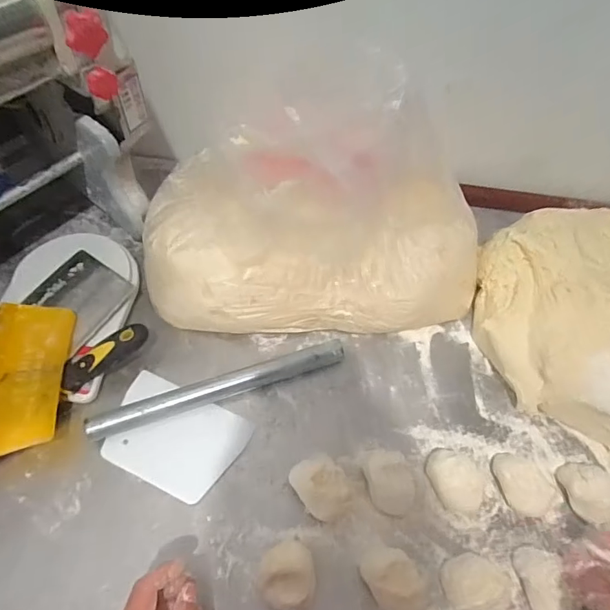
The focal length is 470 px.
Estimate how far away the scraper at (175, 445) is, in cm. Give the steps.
Edges: (125, 393), (242, 452)
True size ≈ 14.4 cm
Size in the image = √((242 - 125)² + (452 - 393)²) = 131 px
Distance from the camera = focal length · true size / size in the image = 470 · 14.4 / 131 = 51.7 cm
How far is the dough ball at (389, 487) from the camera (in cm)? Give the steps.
Edges: (390, 451), (390, 515)
True size ≈ 6.7 cm
Size in the image = 515 - 451 = 64 px
Distance from the camera = focal length · true size / size in the image = 470 · 6.7 / 64 = 49.2 cm
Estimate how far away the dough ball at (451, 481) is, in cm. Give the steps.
Edges: (454, 451), (454, 513)
True size ≈ 6.6 cm
Size in the image = 513 - 451 = 62 px
Distance from the camera = focal length · true size / size in the image = 470 · 6.6 / 62 = 50.0 cm
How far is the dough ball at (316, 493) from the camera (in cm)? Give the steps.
Edges: (303, 460), (340, 516)
True size ≈ 6.9 cm
Size in the image = √((340 - 303)² + (516 - 460)²) = 67 px
Distance from the camera = focal length · true size / size in the image = 470 · 6.9 / 67 = 48.4 cm
